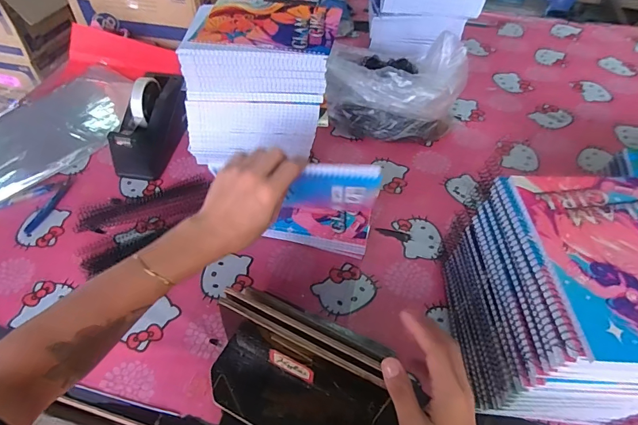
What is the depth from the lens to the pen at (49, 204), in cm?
65.0
